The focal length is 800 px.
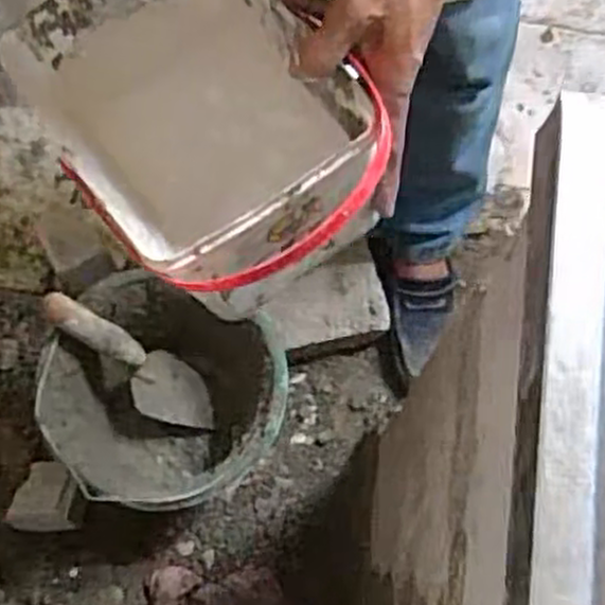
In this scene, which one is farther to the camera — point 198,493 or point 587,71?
point 587,71

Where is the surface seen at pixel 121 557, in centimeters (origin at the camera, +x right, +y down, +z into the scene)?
(-22.4, 31.7, 99.4)

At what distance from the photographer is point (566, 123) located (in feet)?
0.834

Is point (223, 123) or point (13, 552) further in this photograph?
point (13, 552)

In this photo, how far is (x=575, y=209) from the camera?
0.243 metres

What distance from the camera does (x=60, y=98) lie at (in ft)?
1.972

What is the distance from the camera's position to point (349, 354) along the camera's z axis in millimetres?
1094

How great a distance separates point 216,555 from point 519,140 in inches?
29.88

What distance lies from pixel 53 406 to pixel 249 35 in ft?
1.539

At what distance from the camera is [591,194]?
0.246 m

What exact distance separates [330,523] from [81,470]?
330 mm

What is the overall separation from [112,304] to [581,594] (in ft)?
2.618

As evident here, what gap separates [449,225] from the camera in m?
1.046

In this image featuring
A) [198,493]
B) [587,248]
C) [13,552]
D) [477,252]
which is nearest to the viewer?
[587,248]

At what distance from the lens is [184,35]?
61.1 cm

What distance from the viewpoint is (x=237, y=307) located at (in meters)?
0.566

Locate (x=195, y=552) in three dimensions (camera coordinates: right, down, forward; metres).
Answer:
(-0.133, 0.312, 0.997)

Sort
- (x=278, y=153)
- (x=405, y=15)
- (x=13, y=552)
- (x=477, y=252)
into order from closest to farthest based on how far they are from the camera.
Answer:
1. (x=405, y=15)
2. (x=278, y=153)
3. (x=13, y=552)
4. (x=477, y=252)

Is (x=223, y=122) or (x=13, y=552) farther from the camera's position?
(x=13, y=552)

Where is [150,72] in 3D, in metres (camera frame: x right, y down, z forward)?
(-0.115, -0.175, 0.613)

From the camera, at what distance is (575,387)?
227mm

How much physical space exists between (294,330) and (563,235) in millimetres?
836

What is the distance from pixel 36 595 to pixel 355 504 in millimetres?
403
